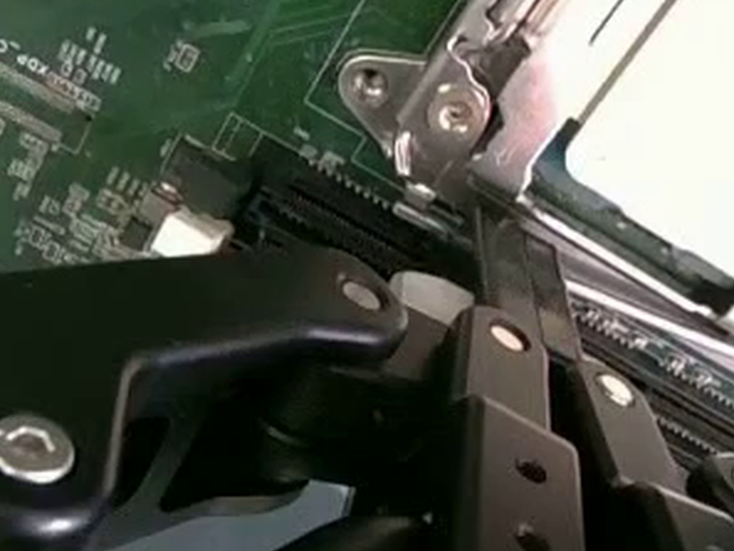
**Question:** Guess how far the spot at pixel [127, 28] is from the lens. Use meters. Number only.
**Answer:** 0.148

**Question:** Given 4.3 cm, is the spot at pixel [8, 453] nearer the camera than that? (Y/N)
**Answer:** N

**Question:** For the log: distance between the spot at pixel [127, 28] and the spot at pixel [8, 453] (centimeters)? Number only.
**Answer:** 9.1

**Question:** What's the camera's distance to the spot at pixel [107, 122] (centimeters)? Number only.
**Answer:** 15.6

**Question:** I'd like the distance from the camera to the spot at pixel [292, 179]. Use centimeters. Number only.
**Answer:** 15.2

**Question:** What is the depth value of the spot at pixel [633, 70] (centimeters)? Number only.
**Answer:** 13.4

